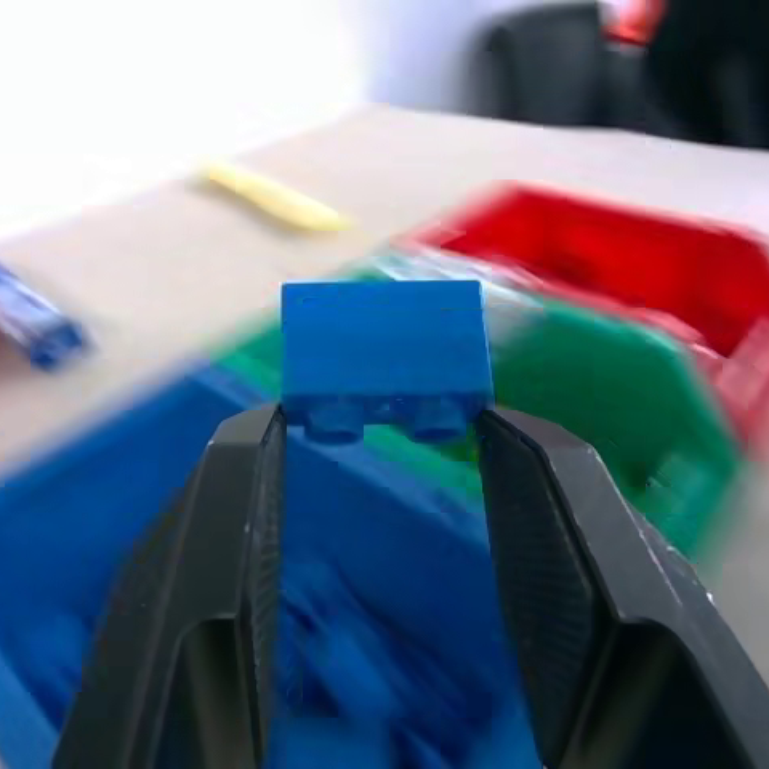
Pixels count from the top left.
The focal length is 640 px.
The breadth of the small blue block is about 3.1 centimetres.
